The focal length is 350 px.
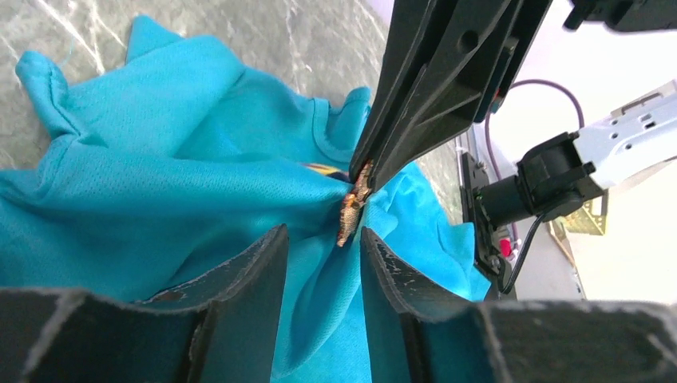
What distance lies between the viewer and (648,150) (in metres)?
0.358

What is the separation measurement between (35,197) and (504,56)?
8.36 inches

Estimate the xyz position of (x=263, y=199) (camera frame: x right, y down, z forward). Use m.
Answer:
(-0.032, 0.002, 0.150)

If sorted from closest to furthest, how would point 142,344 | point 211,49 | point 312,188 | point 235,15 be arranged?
1. point 142,344
2. point 312,188
3. point 211,49
4. point 235,15

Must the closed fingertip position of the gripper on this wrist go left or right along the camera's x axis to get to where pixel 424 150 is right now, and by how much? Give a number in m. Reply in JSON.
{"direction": "right", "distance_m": 0.054}

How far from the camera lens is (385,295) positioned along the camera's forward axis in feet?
0.272

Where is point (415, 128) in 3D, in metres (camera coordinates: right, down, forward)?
(0.040, -0.033, 0.176)

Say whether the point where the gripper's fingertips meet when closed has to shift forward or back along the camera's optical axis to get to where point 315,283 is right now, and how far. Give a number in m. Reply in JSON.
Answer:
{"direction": "forward", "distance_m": 0.030}

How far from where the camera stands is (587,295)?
2.749ft

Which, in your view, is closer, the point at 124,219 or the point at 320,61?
the point at 124,219

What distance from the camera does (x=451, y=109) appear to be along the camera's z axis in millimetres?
180

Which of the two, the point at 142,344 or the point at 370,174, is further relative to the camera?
the point at 370,174

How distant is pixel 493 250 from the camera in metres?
0.462

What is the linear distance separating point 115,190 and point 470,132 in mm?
614

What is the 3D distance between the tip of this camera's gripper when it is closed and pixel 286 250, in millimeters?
18

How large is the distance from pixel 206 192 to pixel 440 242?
278 millimetres

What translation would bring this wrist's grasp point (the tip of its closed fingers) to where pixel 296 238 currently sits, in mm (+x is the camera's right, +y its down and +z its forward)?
(-15, 6, 29)

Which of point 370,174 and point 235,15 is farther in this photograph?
point 235,15

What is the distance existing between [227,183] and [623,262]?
5.967 feet

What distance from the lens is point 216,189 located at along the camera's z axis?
138 mm

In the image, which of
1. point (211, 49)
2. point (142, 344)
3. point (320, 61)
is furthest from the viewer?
point (320, 61)

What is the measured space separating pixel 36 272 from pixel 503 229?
544 mm

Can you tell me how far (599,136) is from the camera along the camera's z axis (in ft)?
1.269

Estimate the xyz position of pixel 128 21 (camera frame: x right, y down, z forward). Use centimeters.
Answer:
(-13.0, -10.8, 21.3)

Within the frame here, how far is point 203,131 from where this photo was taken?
0.694 feet

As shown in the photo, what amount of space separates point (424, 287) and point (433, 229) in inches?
11.85

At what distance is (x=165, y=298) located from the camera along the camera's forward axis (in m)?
0.072
